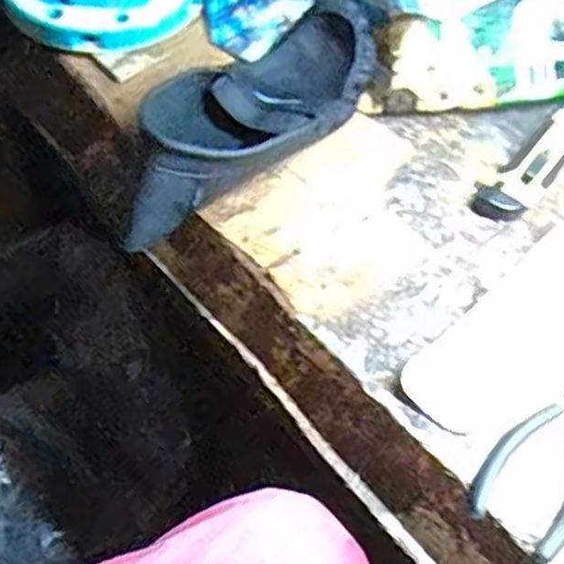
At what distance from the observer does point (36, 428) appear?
824 millimetres

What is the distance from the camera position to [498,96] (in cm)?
60.2

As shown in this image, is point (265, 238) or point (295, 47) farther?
point (295, 47)

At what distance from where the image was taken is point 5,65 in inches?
26.98

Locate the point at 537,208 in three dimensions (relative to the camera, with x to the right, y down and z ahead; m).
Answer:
(0.197, -0.057, 0.564)

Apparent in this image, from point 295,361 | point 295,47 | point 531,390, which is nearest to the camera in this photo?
point 531,390

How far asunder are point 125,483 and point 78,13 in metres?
0.492

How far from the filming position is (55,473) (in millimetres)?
805

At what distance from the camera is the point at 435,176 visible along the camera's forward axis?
0.579 meters

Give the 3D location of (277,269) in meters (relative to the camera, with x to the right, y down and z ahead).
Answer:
(-0.003, -0.009, 0.510)

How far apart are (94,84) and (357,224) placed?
0.844ft

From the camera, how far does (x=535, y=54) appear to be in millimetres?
586

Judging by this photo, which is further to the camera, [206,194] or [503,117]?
[503,117]

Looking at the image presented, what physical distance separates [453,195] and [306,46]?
0.576 ft

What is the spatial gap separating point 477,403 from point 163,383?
0.449 m

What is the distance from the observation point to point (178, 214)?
0.502 metres

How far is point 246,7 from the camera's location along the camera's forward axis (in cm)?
62.2

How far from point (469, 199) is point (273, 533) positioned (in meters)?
0.292

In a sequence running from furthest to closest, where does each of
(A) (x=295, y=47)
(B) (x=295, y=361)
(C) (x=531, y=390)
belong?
(A) (x=295, y=47) > (B) (x=295, y=361) > (C) (x=531, y=390)

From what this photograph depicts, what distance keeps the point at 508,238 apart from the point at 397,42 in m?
0.177

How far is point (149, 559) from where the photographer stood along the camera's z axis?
44.6 cm

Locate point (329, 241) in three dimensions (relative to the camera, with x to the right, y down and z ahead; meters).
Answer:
(0.034, -0.030, 0.529)
